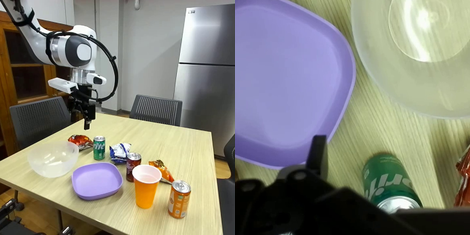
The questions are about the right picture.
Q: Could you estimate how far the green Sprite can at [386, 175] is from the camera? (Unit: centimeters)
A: 31.5 cm, roughly.
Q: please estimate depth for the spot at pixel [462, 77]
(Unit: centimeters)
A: It's about 34.4 cm away.
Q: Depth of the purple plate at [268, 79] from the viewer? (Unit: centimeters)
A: The camera is 34.5 cm from the purple plate at [268, 79].
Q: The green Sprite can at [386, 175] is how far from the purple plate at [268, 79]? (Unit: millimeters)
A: approx 175 mm
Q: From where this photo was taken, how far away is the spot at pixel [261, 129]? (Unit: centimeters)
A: I'd estimate 35.8 cm.
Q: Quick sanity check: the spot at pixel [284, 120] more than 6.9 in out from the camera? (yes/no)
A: yes
